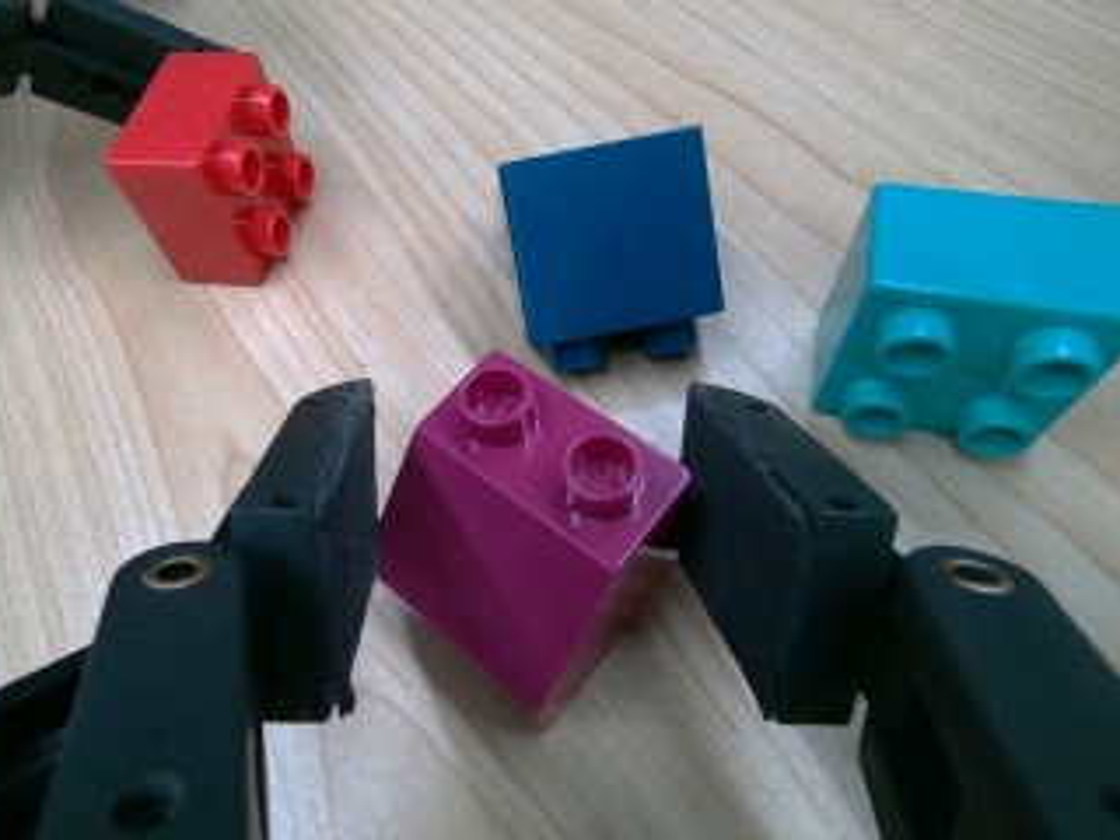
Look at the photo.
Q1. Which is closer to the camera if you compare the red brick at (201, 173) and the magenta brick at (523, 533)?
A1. the magenta brick

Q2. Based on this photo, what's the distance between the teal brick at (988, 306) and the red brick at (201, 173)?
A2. about 12 centimeters

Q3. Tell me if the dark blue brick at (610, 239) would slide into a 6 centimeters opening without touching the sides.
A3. yes

